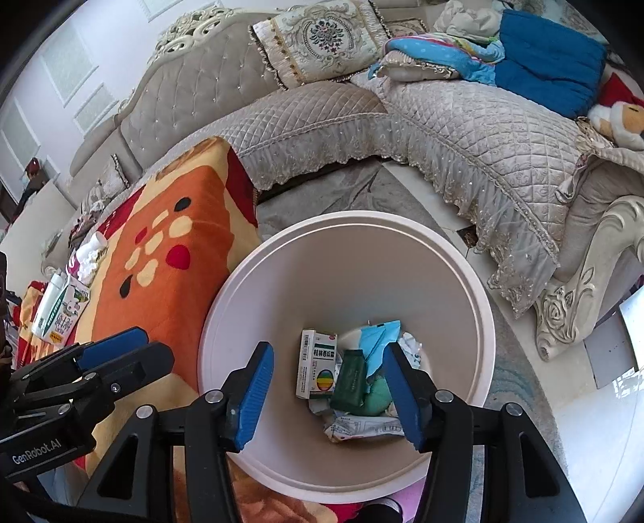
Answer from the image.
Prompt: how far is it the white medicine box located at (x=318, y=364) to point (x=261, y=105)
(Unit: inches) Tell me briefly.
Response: Roughly 44.8 inches in a straight line.

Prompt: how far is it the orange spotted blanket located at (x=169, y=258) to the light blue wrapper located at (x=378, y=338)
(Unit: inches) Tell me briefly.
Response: Roughly 12.2 inches in a straight line.

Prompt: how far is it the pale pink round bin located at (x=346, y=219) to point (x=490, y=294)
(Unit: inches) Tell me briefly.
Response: Roughly 20.0 inches in a straight line.

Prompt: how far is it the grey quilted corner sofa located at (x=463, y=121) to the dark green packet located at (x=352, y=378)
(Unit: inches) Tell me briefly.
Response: Roughly 24.1 inches in a straight line.

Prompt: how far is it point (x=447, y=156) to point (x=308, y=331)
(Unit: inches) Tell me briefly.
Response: Roughly 23.2 inches in a straight line.

